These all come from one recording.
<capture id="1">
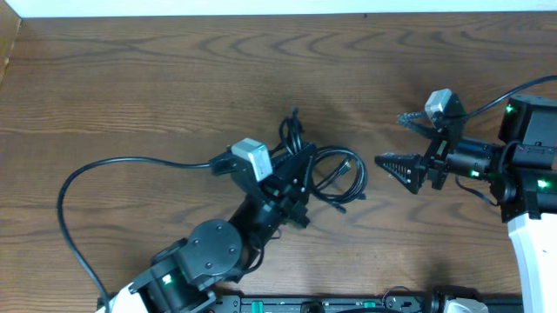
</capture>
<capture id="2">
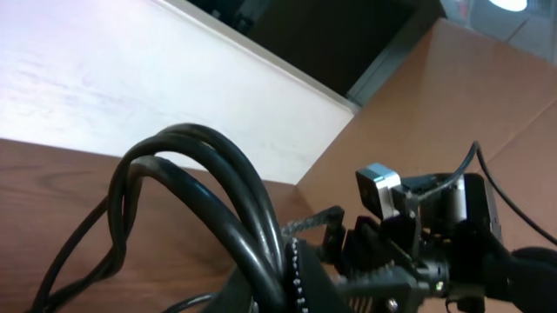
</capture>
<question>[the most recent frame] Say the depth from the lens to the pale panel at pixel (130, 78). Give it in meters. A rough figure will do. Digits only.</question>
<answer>0.57</answer>
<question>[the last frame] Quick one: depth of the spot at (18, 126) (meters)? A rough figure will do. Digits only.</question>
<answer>0.52</answer>
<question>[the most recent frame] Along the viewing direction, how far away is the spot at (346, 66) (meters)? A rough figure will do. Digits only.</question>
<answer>0.97</answer>
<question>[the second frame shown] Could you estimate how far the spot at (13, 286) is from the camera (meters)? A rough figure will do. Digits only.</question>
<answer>0.36</answer>
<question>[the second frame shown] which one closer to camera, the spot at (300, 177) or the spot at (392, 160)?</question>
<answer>spot at (392, 160)</answer>
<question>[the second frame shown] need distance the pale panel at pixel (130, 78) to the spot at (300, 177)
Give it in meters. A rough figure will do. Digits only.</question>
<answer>0.71</answer>
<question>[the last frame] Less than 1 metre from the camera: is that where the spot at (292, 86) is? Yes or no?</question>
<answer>Yes.</answer>
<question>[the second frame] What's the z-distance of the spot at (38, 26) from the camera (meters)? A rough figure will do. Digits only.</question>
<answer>0.44</answer>
